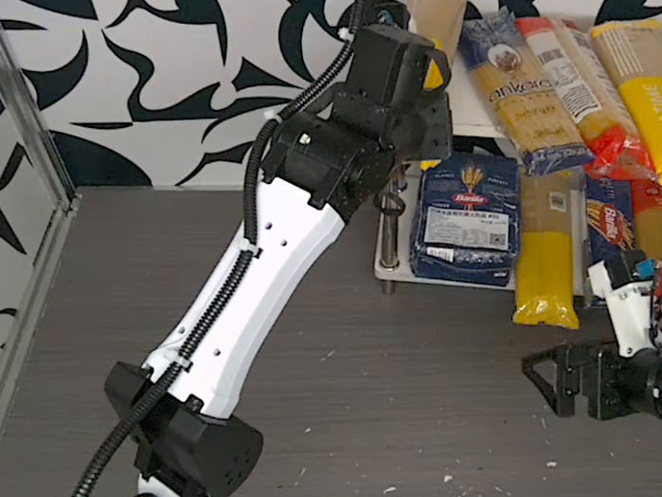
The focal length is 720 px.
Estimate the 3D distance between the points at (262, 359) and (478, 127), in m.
0.400
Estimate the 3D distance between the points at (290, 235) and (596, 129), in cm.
39.7
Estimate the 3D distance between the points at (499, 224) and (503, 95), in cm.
24.7
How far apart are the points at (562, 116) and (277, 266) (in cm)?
41.5
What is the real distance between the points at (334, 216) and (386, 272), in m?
0.486
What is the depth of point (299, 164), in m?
0.547
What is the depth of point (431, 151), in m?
0.705
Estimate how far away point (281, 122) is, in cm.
58.1
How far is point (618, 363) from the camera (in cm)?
63.5
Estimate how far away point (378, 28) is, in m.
0.562
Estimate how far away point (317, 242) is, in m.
0.551
